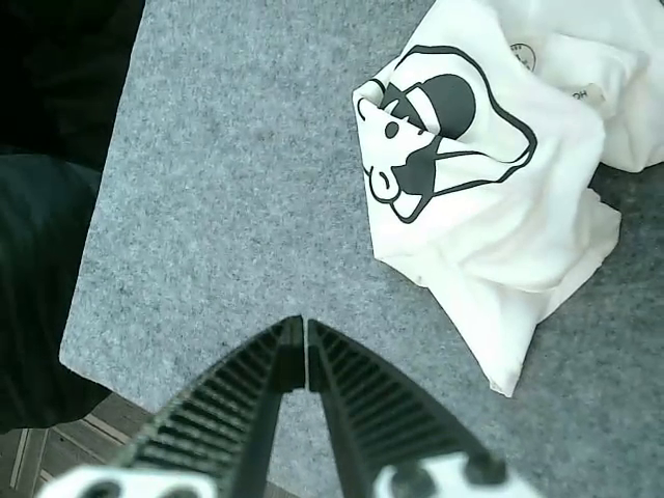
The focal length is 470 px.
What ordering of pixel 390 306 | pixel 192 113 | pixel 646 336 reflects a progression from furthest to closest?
pixel 192 113 → pixel 390 306 → pixel 646 336

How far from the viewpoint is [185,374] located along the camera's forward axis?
36.5cm

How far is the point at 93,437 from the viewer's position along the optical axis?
4.410 ft

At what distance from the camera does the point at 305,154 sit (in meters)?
0.330

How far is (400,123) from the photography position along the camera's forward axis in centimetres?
24.9

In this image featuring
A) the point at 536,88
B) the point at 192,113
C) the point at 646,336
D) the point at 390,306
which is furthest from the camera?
the point at 192,113

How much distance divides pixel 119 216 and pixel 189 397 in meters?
0.337

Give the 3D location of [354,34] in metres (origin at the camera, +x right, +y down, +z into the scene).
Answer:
(0.016, -0.146, 0.318)

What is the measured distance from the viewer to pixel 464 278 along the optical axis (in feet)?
0.855

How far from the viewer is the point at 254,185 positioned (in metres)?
0.345

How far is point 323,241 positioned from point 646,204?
7.46 inches

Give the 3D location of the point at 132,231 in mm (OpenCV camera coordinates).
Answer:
(-164, -15, 389)

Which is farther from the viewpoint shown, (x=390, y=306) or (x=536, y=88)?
(x=390, y=306)

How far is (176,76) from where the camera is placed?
1.230ft

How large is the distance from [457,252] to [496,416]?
0.345 feet

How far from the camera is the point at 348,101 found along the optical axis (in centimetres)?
31.9

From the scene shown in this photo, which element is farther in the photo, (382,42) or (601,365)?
(382,42)

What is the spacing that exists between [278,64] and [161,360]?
245 millimetres

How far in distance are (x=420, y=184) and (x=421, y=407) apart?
17.2 centimetres

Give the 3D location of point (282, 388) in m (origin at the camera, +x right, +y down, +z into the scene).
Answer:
(-0.012, 0.035, 0.118)

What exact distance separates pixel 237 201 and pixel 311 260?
76 millimetres

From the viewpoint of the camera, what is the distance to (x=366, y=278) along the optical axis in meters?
0.310

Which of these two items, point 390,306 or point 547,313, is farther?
point 390,306
